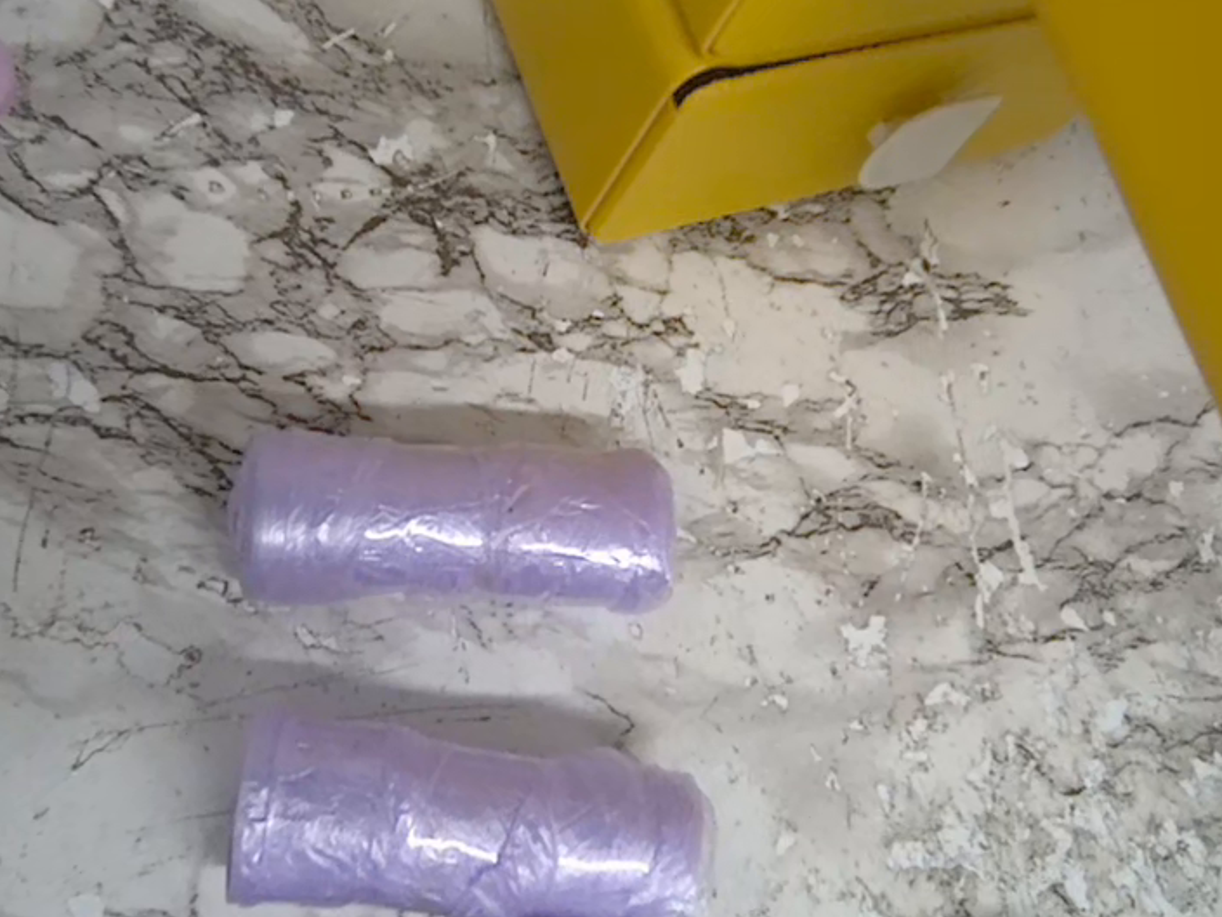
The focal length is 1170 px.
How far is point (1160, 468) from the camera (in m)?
0.368
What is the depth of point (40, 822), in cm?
24.2
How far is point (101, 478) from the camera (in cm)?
26.7
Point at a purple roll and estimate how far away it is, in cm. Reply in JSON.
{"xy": [354, 516], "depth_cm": 25.2}
